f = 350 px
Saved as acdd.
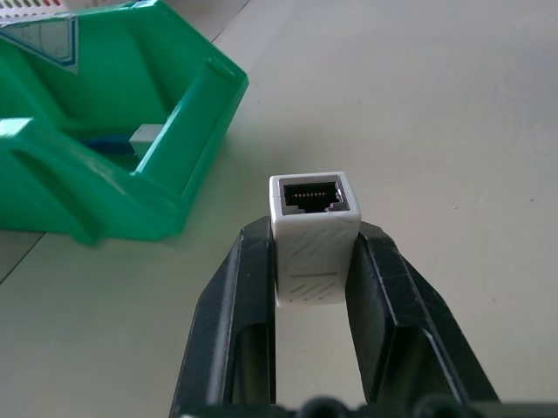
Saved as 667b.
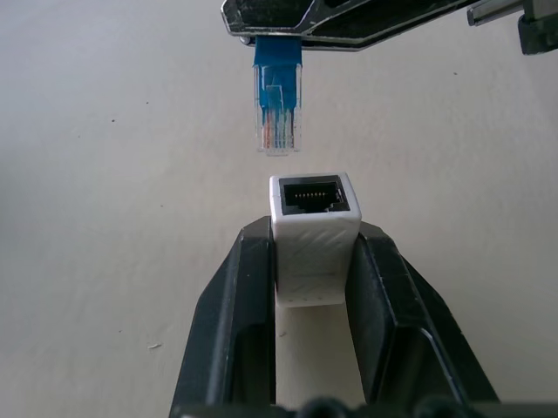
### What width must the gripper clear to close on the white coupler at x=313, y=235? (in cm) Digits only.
1.9

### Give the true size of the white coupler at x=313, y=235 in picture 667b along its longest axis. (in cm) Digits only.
3.6

